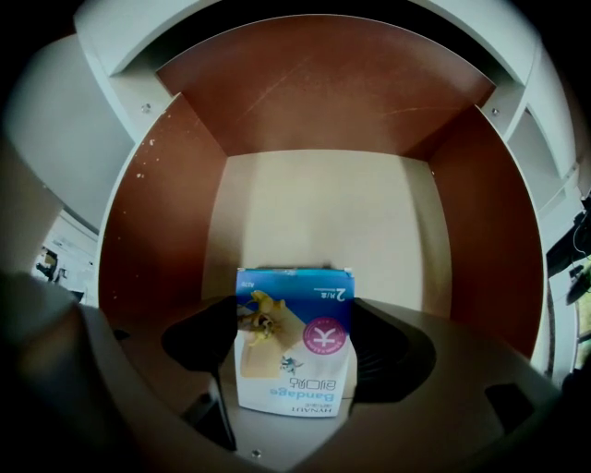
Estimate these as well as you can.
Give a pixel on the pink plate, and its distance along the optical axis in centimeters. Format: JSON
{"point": null, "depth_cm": null}
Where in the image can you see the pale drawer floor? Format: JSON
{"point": [314, 212]}
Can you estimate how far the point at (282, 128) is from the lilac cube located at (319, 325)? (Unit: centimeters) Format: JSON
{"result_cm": null}
